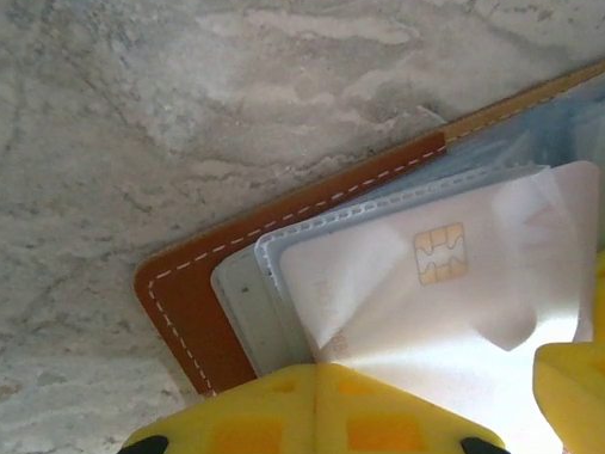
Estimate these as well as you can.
> Distance from camera to the spot at (193,68): does it exceed 4 inches?
No
> How far apart, point to point, are the spot at (351,164) and the spot at (57,167)? Answer in inches.
Just about 1.8 inches.
> From the camera, how far is the spot at (412,68)? Answer in inches.
The spot at (412,68) sits about 3.0 inches away.
